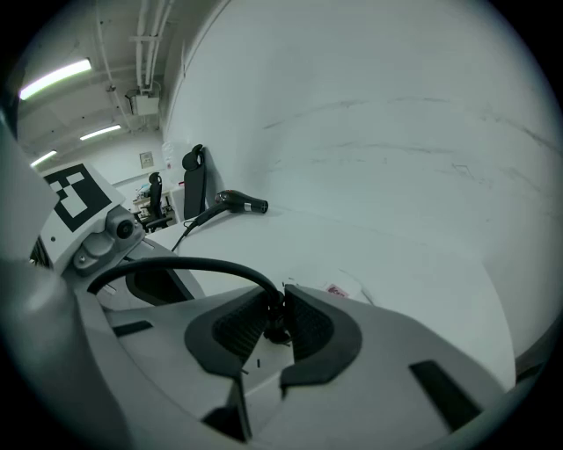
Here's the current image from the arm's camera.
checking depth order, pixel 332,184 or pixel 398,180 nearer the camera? pixel 398,180
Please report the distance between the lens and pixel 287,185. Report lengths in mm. 456 millimetres
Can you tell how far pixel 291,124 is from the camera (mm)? 354 millimetres
